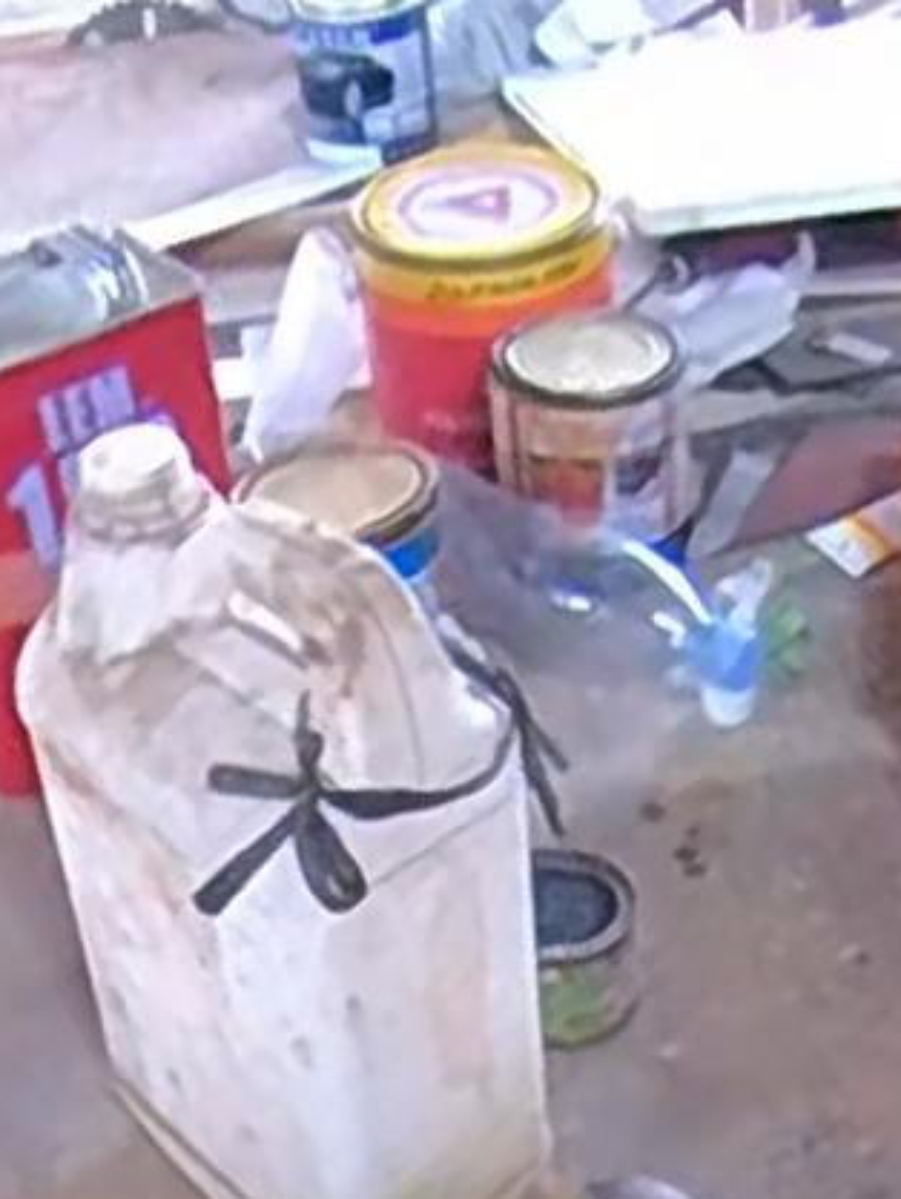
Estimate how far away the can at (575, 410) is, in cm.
118.7
